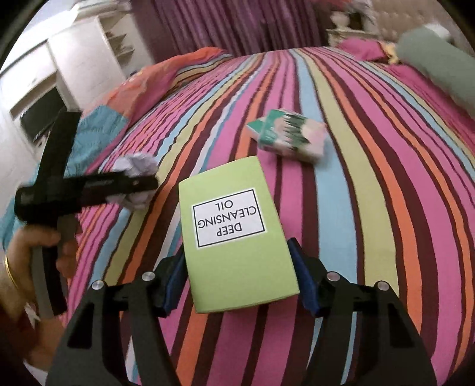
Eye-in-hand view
[request] Looking at this photo, what's the depth of the lime-green box at pixel column 237, row 267? Give it in inches. A rough figure will do. Format: JSON
[reply] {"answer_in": 3}
[request] Can I get the width of the lime-green box at pixel column 237, row 267? Give it in inches. A rough figure will do. Format: JSON
[reply] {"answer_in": 2}
[request] How far from the camera would you say the paper ball at pixel column 136, row 166 is? Give it in inches. A rough figure will do. Format: JSON
[reply] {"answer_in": 7}
[request] Please identify which of the carton at pixel column 289, row 138 and the bedspread at pixel column 386, row 193 is nearest the camera. Format: JSON
[reply] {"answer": "bedspread"}
